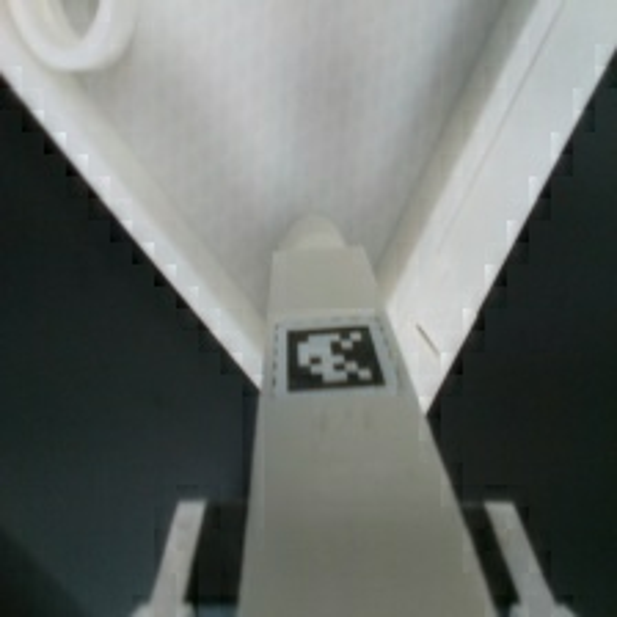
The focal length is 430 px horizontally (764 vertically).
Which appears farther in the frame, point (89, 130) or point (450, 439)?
point (450, 439)

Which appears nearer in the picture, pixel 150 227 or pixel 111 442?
pixel 150 227

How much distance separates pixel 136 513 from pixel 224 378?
5.3 cm

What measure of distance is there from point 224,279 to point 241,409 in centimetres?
3.6

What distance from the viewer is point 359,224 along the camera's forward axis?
0.177m

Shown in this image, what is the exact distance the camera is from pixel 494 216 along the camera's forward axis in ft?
0.505

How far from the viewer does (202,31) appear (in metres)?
0.161

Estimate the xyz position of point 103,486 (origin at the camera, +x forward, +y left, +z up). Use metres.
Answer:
(0.188, 0.090, -0.044)

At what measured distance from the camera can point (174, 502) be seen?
0.629ft

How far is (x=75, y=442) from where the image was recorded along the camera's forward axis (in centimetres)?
18.4

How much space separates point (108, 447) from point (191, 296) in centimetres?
6.9

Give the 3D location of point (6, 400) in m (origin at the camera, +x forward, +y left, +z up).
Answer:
(0.178, 0.125, -0.022)

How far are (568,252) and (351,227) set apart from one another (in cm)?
9.5

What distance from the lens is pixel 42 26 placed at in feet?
0.452

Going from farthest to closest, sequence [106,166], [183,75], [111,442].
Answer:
[111,442]
[183,75]
[106,166]

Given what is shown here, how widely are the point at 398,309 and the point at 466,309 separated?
0.025 m

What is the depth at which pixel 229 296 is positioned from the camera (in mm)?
162

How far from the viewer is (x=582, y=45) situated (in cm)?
14.7

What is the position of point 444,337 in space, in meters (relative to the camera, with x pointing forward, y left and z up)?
(0.160, -0.048, -0.007)

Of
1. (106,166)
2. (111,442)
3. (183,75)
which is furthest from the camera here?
(111,442)

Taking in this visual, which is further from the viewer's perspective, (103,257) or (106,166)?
(103,257)

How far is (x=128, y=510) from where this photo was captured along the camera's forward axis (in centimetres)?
19.1

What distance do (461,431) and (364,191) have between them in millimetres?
78
